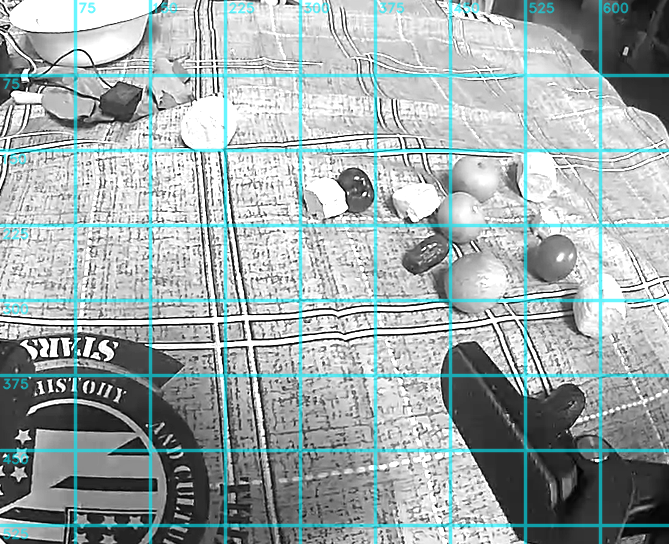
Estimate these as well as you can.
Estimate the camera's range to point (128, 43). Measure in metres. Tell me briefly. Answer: Point (128, 43) sits 0.379 meters from the camera.
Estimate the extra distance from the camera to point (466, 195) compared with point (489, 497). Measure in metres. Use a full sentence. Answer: Point (466, 195) is more remote from the camera than point (489, 497) by 0.101 meters.
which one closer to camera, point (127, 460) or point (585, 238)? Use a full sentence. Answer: Between point (127, 460) and point (585, 238), the one that comes first in depth is point (127, 460).
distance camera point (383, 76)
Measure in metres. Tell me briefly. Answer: Judging by eye, point (383, 76) is 0.443 meters from the camera.
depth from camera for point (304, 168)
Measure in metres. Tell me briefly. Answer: The camera sees point (304, 168) at a depth of 0.327 meters.
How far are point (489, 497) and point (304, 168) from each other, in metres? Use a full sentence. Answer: The actual distance between point (489, 497) and point (304, 168) is close to 0.236 meters.
